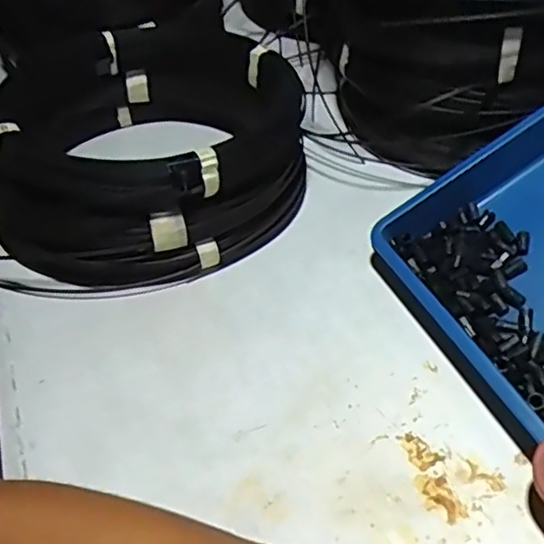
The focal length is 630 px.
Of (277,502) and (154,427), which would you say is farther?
(154,427)

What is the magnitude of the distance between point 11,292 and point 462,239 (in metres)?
0.37

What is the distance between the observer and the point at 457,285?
0.48m

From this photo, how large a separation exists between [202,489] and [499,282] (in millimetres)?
261

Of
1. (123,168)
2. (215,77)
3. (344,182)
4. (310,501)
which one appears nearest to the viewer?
(310,501)

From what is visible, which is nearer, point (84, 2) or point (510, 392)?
point (510, 392)

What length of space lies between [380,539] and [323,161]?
1.268ft

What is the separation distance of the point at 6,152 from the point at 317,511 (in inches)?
14.13

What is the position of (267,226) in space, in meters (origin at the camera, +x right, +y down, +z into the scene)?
(-0.003, -0.039, 0.545)

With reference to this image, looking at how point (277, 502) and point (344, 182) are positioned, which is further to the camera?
point (344, 182)

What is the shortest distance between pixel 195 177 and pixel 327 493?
0.787ft

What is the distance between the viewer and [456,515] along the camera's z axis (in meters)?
0.36

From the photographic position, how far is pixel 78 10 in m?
0.66

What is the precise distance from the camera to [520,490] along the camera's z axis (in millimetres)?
370

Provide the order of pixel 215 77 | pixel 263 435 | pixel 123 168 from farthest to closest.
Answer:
pixel 215 77 → pixel 123 168 → pixel 263 435

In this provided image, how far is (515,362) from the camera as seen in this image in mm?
417

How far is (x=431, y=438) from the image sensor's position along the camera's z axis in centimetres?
40.2

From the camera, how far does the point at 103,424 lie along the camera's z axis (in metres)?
0.43

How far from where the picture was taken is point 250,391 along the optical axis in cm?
43.5

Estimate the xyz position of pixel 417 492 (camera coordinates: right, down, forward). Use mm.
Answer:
(88, 133, 375)

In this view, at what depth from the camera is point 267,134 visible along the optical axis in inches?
20.29

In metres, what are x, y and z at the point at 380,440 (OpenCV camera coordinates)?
(0.070, 0.109, 0.404)

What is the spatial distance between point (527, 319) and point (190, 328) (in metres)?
0.25
